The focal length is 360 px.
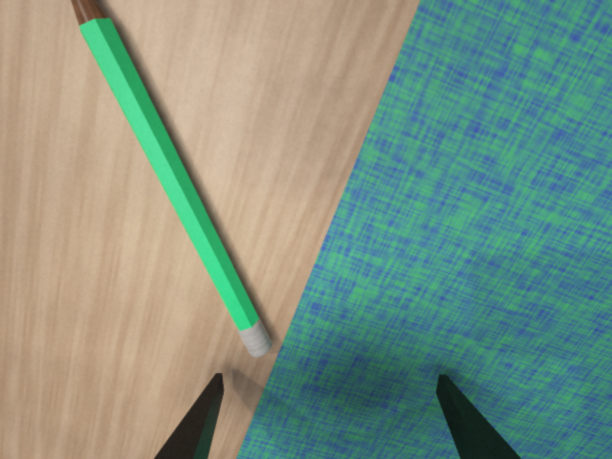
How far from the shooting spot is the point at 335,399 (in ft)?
0.55

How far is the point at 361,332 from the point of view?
155mm

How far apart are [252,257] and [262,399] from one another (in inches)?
2.93

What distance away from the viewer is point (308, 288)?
0.15 meters

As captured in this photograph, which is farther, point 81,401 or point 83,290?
point 81,401

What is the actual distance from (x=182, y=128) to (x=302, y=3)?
0.06 meters

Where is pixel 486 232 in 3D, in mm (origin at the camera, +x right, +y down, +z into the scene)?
(70, 1, 139)

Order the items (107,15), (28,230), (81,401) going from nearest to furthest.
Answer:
(107,15)
(28,230)
(81,401)

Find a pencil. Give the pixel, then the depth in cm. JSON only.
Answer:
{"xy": [169, 169], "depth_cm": 11.9}

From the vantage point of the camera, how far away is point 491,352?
0.16 metres

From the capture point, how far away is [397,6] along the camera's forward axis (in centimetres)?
11.1

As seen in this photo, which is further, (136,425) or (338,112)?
(136,425)

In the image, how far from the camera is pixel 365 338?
0.513ft

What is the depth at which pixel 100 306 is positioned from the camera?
0.15 m

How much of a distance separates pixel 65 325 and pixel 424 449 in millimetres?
181

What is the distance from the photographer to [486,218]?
137mm

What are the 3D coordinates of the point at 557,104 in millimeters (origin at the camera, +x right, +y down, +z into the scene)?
(86, -43, 122)

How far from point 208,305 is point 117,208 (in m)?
0.05
